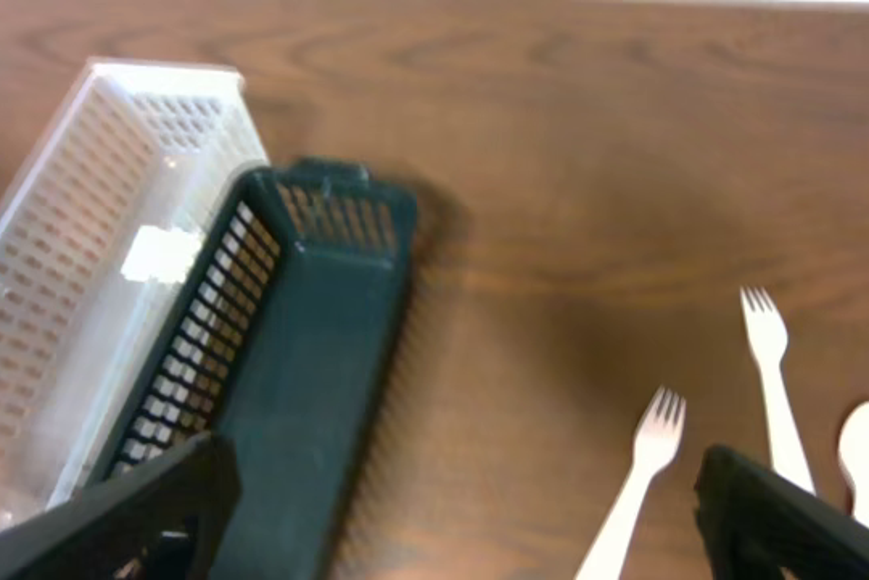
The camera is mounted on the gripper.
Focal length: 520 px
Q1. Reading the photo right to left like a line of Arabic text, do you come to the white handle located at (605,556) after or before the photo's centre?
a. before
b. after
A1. a

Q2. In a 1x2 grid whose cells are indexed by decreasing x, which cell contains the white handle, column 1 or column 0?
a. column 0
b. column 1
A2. a

